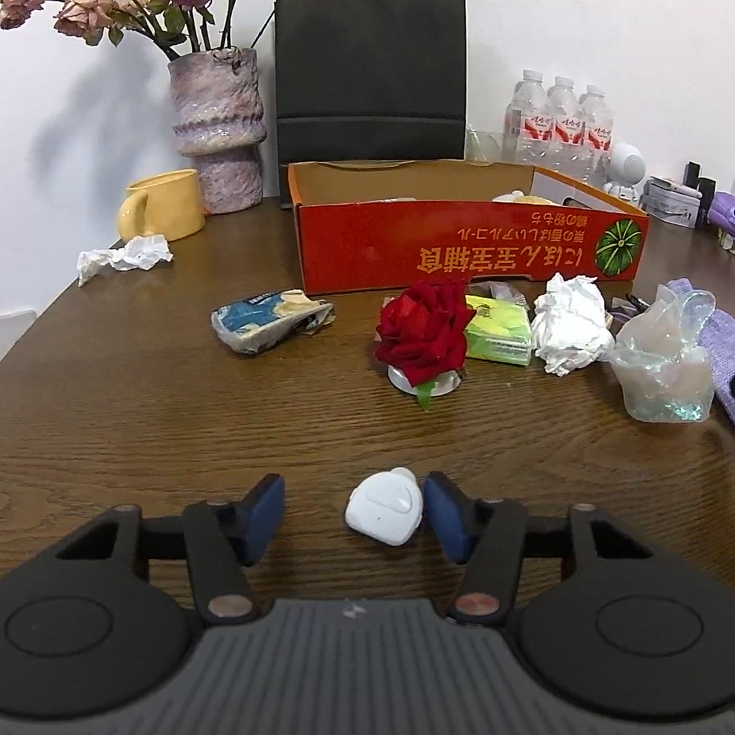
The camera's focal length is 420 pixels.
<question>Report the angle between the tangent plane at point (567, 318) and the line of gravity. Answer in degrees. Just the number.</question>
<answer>71</answer>
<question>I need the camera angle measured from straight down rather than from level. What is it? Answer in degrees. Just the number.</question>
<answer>54</answer>
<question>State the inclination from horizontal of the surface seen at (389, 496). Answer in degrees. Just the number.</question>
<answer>18</answer>
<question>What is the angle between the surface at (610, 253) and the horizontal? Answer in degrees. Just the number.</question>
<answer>87</answer>
